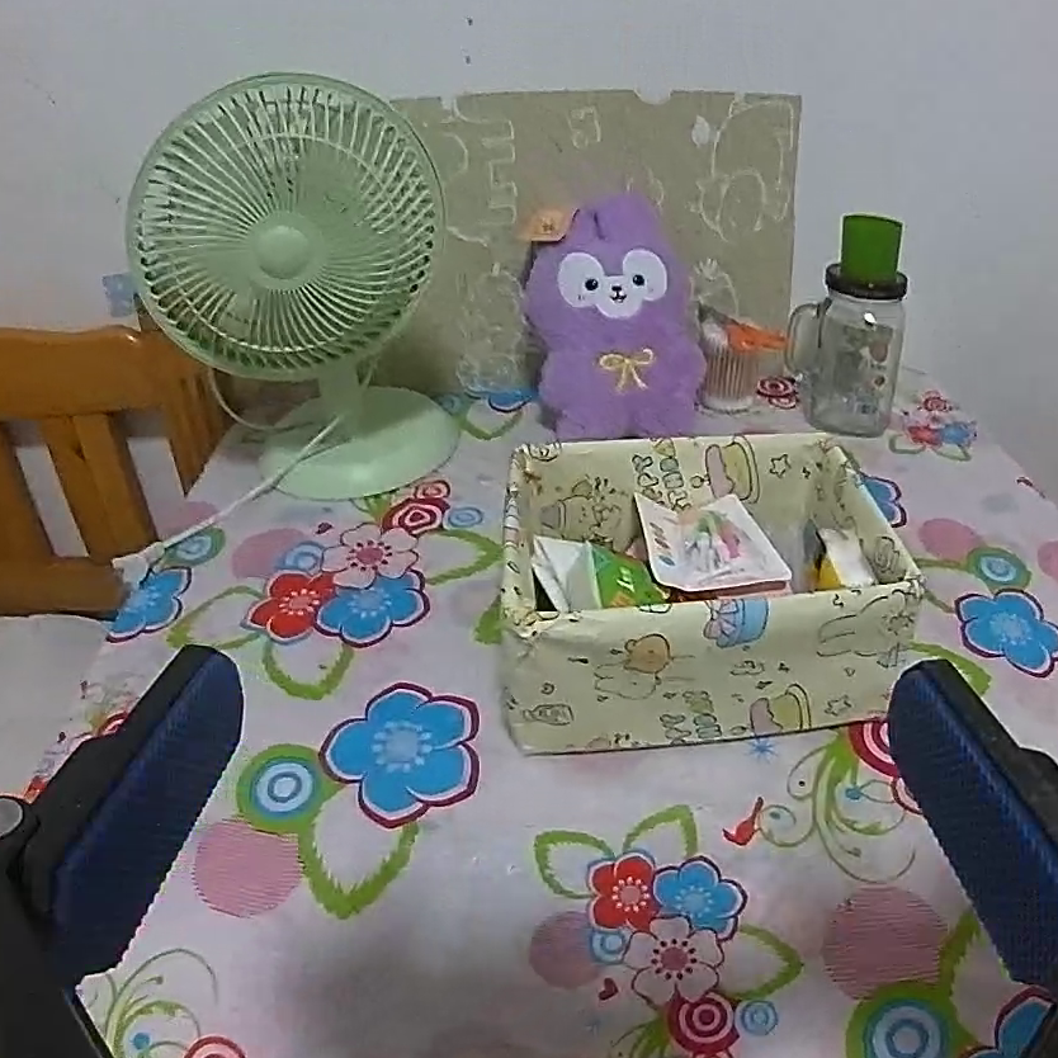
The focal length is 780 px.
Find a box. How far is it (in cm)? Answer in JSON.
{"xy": [699, 642], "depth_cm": 33.1}
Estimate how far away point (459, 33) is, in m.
0.618
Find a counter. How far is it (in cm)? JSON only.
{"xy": [426, 940], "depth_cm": 28.2}
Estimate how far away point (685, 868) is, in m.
0.313
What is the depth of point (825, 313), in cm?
64.4
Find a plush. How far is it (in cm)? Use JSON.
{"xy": [617, 338], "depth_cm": 63.2}
